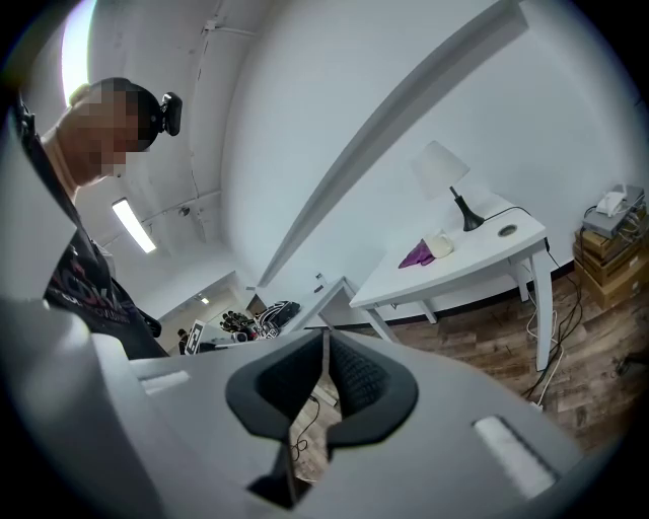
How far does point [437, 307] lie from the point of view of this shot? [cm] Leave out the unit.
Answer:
104.4
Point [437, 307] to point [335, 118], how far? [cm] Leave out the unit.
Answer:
154.0
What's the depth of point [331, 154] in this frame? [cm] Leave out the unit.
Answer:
88.8
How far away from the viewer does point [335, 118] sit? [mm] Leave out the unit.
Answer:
747
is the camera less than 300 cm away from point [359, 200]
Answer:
Yes
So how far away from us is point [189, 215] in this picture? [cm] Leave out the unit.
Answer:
226.4
